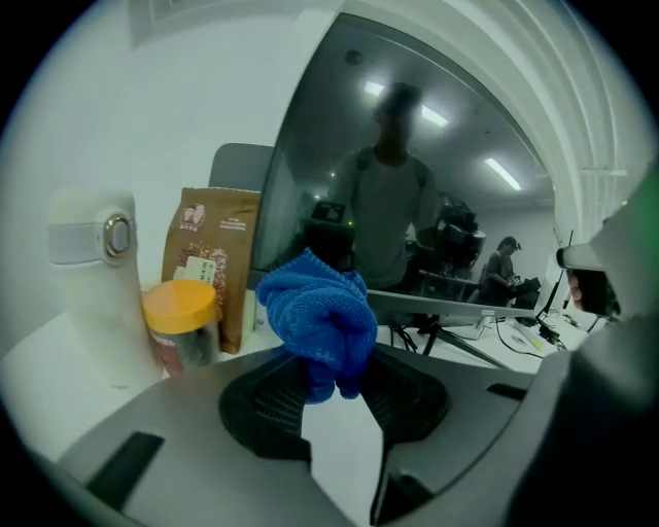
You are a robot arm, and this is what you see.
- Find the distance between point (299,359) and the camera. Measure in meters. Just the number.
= 0.087
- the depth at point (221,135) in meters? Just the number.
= 0.216
